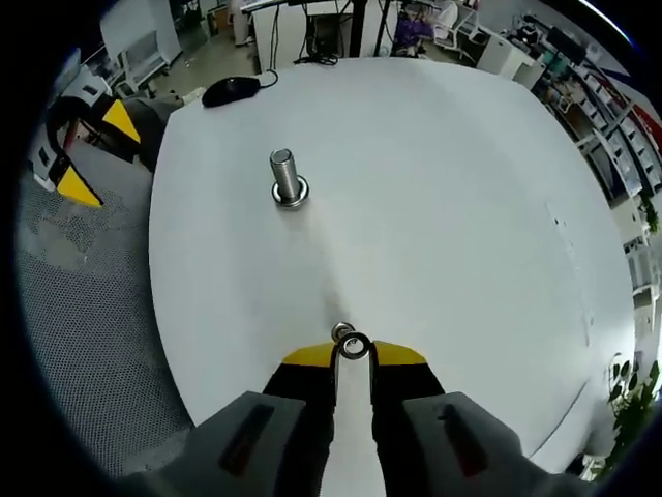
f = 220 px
Please tell me the depth of the spot at (446, 91) as seen from the camera. (in cm) Number only.
Answer: 32.8
So how far away from us is the washer @ (354, 346) in this picture? (in cm) Number only.
Answer: 13.0
How far does the camera sit from the white table @ (434, 197)? (in cm) Number only.
Answer: 23.5
Compute the depth of the thicker bolt @ (286, 177) in camera coordinates. (in cm) Number only.
Answer: 17.3
